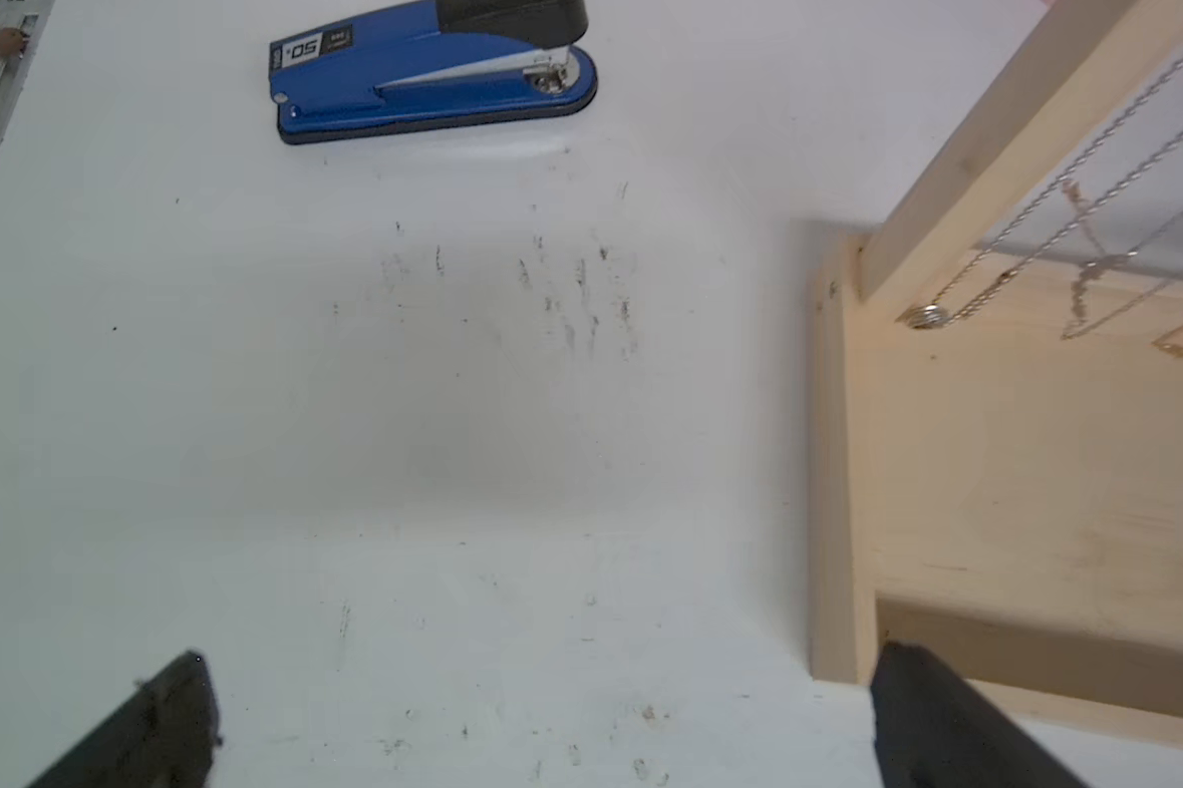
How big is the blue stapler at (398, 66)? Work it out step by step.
True size ≈ 14.2 cm
Edges: (271, 89), (583, 33)
Size in the image = sqrt((583 - 271)^2 + (89 - 33)^2) = 317 px
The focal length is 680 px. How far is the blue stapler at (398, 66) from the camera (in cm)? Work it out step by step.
Distance from the camera = focal length * true size / size in the image = 680 * 14.2 / 317 = 30.5 cm
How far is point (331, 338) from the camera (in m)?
0.28
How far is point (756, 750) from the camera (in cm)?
22.3
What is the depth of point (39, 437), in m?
0.26
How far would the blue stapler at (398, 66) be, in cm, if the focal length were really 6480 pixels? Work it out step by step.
Distance from the camera = focal length * true size / size in the image = 6480 * 14.2 / 317 = 290.3 cm
